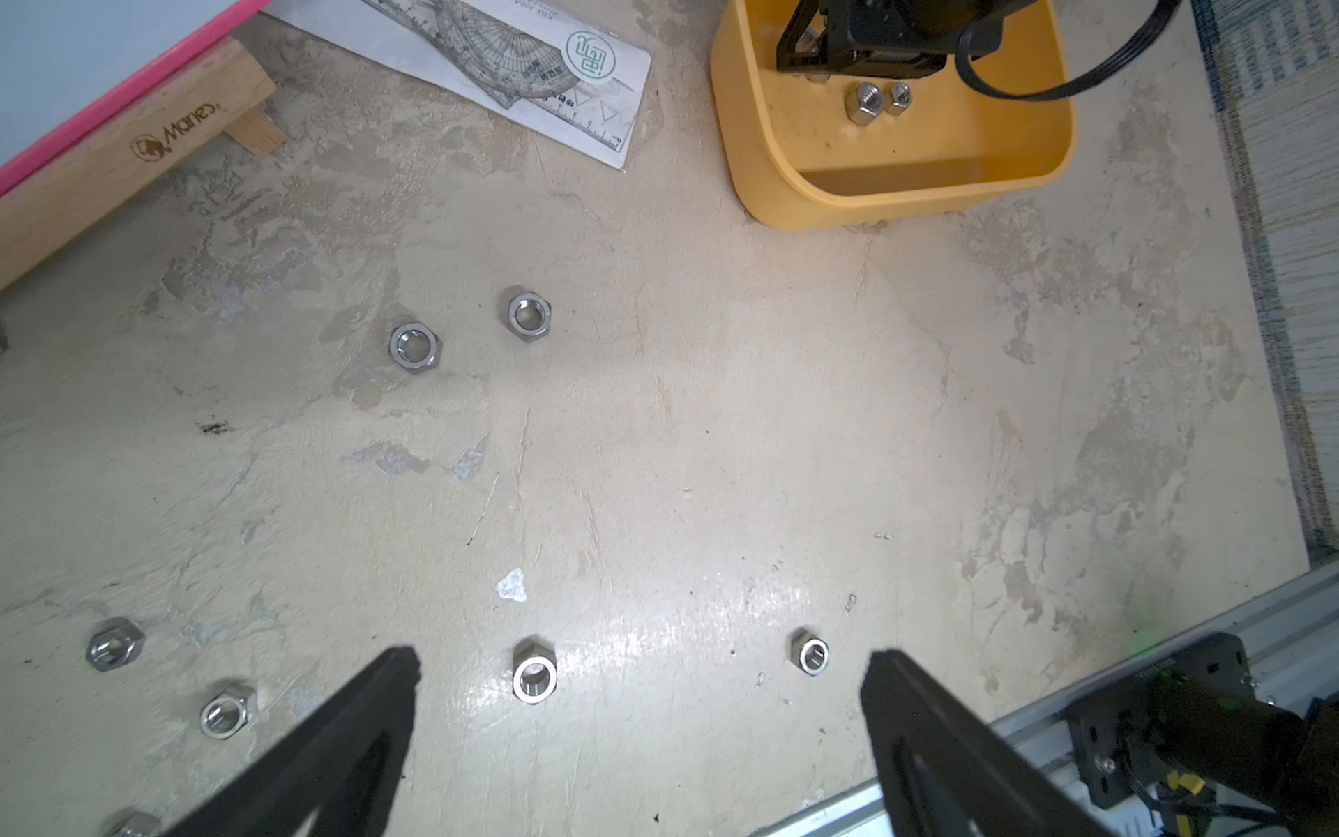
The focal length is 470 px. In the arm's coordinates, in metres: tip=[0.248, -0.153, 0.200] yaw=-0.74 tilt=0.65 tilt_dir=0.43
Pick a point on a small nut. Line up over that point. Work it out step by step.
Small nut: at (532, 664)
Going straight down, the gripper lands at: (561, 540)
Gap right in the picture ≈ -0.015 m
Gap up in the picture ≈ -0.061 m
Picture right, in the arm's axes = (cos(yaw), sin(yaw)) = (cos(-0.74), sin(-0.74)) = (0.738, -0.674)
Picture up, in the arm's axes = (-sin(yaw), cos(yaw)) = (0.674, 0.738)
Move = gap right * picture right + gap up * picture up = -0.015 * (0.738, -0.674) + (-0.061) * (0.674, 0.738) = (-0.052, -0.035) m
Target = tip + move = (0.248, -0.153) + (-0.052, -0.035) = (0.196, -0.188) m
Distance to move = sqrt((-0.052)^2 + (-0.035)^2) = 0.063 m
Already lined up (within 0.02 m)? 0.063 >= 0.02, so no
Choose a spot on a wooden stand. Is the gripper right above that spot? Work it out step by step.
Wooden stand: at (206, 100)
Going straight down, the gripper lands at: (561, 540)
Gap right in the picture ≈ -0.154 m
Gap up in the picture ≈ 0.180 m
Picture right, in the arm's axes = (cos(yaw), sin(yaw)) = (cos(-0.74), sin(-0.74)) = (0.738, -0.674)
Picture up, in the arm's axes = (-sin(yaw), cos(yaw)) = (0.674, 0.738)
Move = gap right * picture right + gap up * picture up = -0.154 * (0.738, -0.674) + 0.180 * (0.674, 0.738) = (0.008, 0.237) m
Target = tip + move = (0.248, -0.153) + (0.008, 0.237) = (0.256, 0.084) m
Distance to move = sqrt(0.008^2 + 0.237^2) = 0.237 m
Lined up (within 0.02 m)? 0.237 >= 0.02, so no
